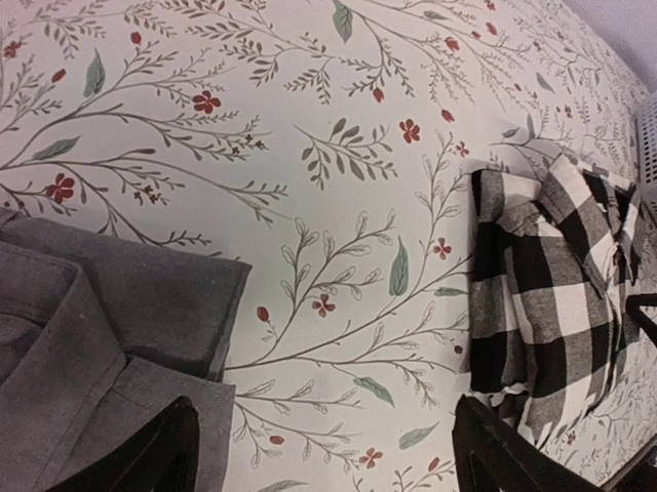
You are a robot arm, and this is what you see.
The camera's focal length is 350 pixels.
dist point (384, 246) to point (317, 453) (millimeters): 127
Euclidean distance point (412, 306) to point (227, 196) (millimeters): 124
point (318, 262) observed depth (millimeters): 187
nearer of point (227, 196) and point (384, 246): point (227, 196)
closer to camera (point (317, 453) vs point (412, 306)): point (317, 453)
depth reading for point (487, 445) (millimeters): 70
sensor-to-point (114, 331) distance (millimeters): 132
